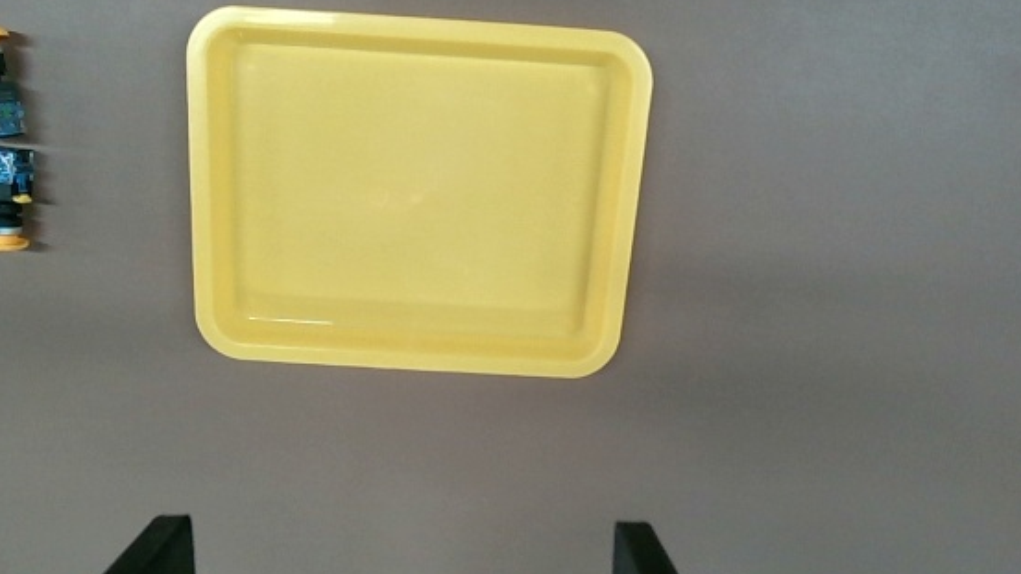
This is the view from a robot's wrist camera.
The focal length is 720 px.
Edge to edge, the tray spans 13.3 inches.
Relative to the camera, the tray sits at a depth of 22.0 inches.
